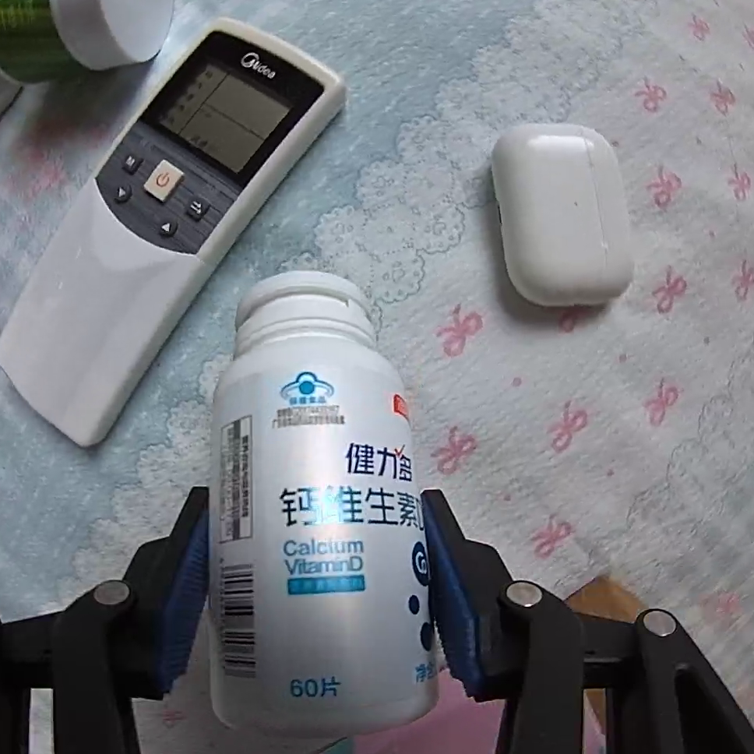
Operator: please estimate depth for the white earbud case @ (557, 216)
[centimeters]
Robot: 12.1 centimeters.
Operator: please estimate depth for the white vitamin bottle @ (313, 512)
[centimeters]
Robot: 8.6 centimeters.
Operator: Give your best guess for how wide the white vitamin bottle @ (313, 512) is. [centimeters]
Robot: 4.5 centimeters.
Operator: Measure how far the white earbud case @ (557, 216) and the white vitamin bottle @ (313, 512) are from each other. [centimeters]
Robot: 10.7 centimeters.
